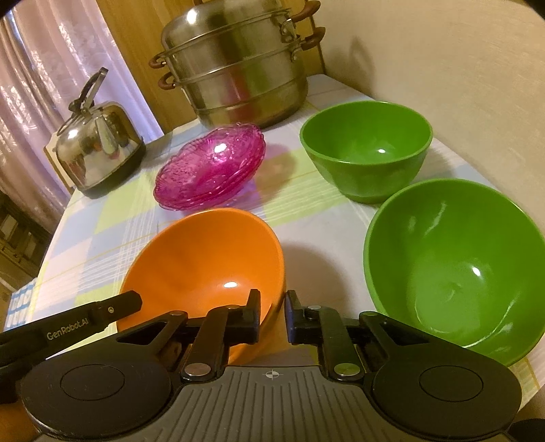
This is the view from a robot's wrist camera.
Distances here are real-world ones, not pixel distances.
What's the spatial distance between the spot at (x=61, y=206) and the spot at (x=300, y=363)? No need to be exact. Reply in plain English.
The distance from the spot at (x=61, y=206) to the spot at (x=300, y=363) is 212cm.
Taking the spot at (x=422, y=220) as the closer one, how much farther is the spot at (x=223, y=137)? No need to be exact. Reply in plain English.
Along the optical axis, the spot at (x=223, y=137) is offset behind the spot at (x=422, y=220) by 21cm.
I want to know how far the spot at (x=383, y=235) is from the camera. No need to be exact. Reply in plain English.
The range from the camera to the spot at (x=383, y=235) is 16cm.
So how far away from us is the spot at (x=61, y=206) in this picture? No need to be exact. Reply in plain English.
From the look of it, the spot at (x=61, y=206) is 147cm from the camera.
Which object lies further away from the lens, the spot at (x=324, y=236) or the spot at (x=300, y=363)? Reply in plain English.
Of the spot at (x=324, y=236) and the spot at (x=300, y=363), the one sitting further away is the spot at (x=324, y=236).
What distance is there between the spot at (x=324, y=236) and the spot at (x=383, y=235)? No need to be exact. Reply in plain English.
As the crow flies, the spot at (x=324, y=236) to the spot at (x=383, y=235) is 10cm.
Check whether the distance from the camera to the spot at (x=454, y=187) is below 7cm. Yes or no?
no
